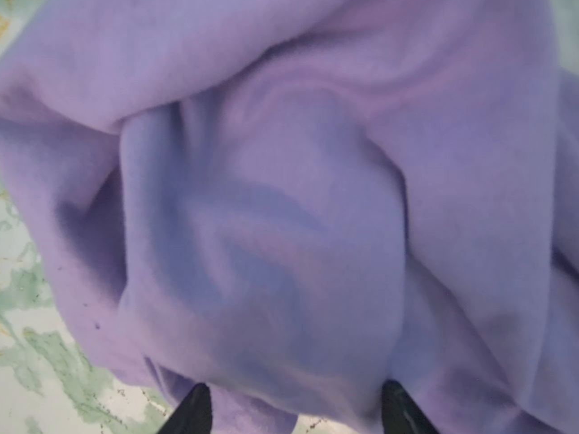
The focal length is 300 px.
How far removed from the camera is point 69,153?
0.300 ft

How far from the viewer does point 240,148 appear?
88 millimetres

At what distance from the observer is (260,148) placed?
3.40 inches

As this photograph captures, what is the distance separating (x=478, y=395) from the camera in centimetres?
9.9

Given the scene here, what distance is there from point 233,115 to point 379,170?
4.4 cm

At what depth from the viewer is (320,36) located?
0.08 m

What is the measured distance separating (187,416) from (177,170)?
0.06m

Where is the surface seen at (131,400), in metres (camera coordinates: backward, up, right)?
(-0.167, -0.097, -0.089)

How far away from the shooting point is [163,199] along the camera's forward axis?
83 mm

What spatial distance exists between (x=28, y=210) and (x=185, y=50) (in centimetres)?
6.8

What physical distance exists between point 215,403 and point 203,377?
4.1 cm

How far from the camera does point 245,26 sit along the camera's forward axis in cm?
7.2

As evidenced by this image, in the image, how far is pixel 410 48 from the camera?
0.08 metres

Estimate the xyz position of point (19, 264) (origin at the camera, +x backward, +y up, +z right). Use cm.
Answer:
(-18.0, -2.7, -16.1)

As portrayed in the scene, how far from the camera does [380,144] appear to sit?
0.08 metres

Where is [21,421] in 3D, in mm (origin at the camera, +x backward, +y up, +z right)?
(-187, -120, -168)

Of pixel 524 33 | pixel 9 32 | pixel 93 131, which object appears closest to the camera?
pixel 524 33

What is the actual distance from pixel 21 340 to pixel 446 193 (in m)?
0.24

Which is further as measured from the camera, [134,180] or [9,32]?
[9,32]

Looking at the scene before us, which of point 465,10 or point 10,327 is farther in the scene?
point 10,327

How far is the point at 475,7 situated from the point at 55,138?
117 millimetres

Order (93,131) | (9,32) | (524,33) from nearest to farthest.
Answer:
(524,33), (93,131), (9,32)
